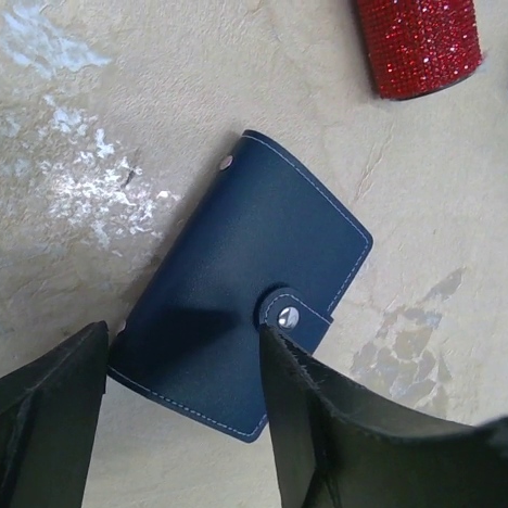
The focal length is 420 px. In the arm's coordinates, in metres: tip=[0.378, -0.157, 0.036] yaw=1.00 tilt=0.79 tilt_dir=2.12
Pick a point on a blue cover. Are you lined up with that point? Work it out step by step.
Blue cover: pixel (269, 243)
Where the gripper would land if lowered vertically: (181, 333)
Error right in the picture: about 0.031 m
Error up in the picture: about 0.031 m
Picture right, in the arm's axes = (cos(yaw), sin(yaw)) = (cos(1.00), sin(1.00)) = (0.540, 0.841)
Picture up, in the arm's axes = (-sin(yaw), cos(yaw)) = (-0.841, 0.540)
Move = error right * picture right + error up * picture up = 0.031 * (0.540, 0.841) + 0.031 * (-0.841, 0.540) = (-0.009, 0.043) m
New position = tip + move = (0.378, -0.157) + (-0.009, 0.043) = (0.369, -0.114) m
Distance to move = sqrt((-0.009)^2 + 0.043^2) = 0.044 m
Lined up (within 0.02 m)? 0.044 >= 0.02, so no
